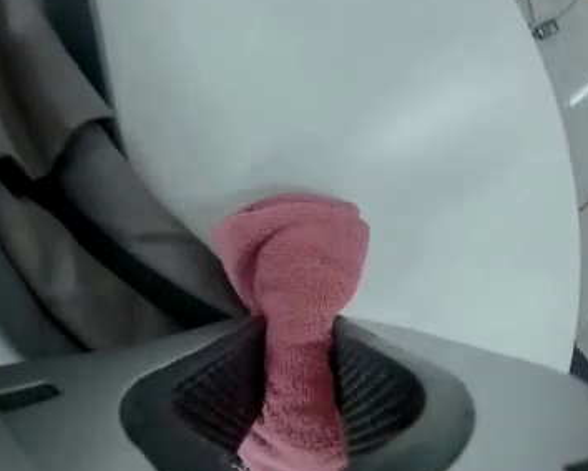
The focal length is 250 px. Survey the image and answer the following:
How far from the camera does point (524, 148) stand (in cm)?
10.4

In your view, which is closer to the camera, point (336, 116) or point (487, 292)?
point (336, 116)

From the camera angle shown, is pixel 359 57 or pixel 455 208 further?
pixel 455 208

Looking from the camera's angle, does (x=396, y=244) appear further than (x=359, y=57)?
Yes

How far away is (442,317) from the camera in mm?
165

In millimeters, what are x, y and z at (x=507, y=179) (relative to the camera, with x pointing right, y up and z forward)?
(122, 28, 114)

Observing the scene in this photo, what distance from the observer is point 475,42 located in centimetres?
8.2

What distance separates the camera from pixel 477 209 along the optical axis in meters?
0.125

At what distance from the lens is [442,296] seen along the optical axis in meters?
0.156

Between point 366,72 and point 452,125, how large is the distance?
0.171 feet

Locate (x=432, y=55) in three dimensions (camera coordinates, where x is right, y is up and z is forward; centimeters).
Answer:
(6.6, 8.3, 8.9)

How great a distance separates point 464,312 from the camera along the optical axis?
0.533ft

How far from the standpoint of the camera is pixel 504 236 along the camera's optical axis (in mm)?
132

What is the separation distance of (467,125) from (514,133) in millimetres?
31

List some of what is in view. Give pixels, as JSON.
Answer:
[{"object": "pink cloth", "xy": [291, 256]}]

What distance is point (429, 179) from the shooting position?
0.395 ft

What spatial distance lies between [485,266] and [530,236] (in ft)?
0.124

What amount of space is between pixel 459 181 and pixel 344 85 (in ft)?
0.264
